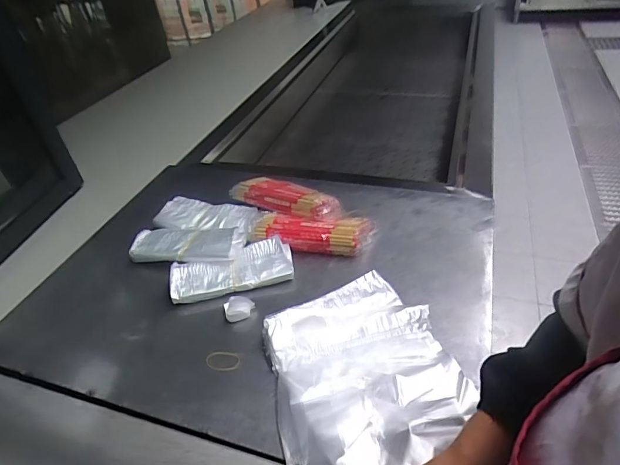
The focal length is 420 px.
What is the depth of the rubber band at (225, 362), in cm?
61.4
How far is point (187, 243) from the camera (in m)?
0.76
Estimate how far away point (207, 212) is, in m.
0.83
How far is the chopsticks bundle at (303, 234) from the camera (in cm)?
77.9
